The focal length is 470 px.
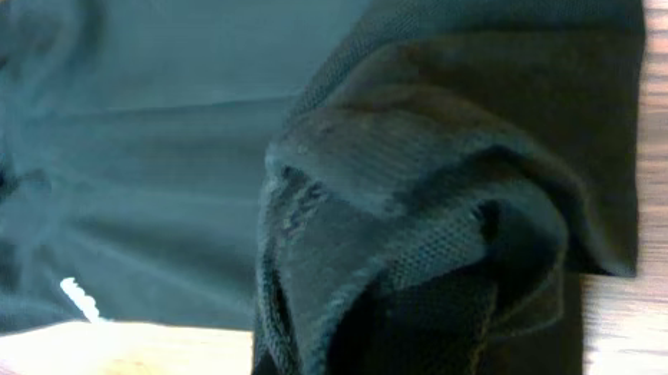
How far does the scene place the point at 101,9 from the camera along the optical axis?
219 millimetres

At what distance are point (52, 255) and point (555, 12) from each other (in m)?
0.310

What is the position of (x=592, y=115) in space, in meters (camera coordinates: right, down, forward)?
(0.083, -0.023, 0.150)

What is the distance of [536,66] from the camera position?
0.487ft

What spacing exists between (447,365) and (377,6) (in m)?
0.125

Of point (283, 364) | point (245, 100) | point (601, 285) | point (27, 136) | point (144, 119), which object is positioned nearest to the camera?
point (283, 364)

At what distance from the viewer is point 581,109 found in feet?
0.489

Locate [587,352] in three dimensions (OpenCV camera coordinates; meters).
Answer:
(0.104, 0.068, 0.193)

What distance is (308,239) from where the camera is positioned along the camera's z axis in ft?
0.302

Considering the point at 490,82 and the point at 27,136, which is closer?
the point at 490,82

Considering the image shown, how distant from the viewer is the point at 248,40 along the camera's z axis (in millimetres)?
198

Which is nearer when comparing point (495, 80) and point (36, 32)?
point (495, 80)

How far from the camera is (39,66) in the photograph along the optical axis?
235mm

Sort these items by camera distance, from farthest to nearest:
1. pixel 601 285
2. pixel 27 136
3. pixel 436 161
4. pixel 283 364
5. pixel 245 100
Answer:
pixel 27 136, pixel 245 100, pixel 601 285, pixel 436 161, pixel 283 364

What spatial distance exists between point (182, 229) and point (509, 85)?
180 millimetres

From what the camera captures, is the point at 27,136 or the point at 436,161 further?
the point at 27,136

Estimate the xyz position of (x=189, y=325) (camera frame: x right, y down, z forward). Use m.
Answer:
(-0.088, 0.085, 0.284)

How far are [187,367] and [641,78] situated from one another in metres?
0.305

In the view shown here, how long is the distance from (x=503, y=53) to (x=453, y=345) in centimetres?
9.6

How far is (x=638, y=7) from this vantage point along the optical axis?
5.55 inches

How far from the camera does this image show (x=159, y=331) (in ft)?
1.033

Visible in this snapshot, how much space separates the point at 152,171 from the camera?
238 mm

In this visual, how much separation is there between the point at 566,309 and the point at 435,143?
0.120 meters
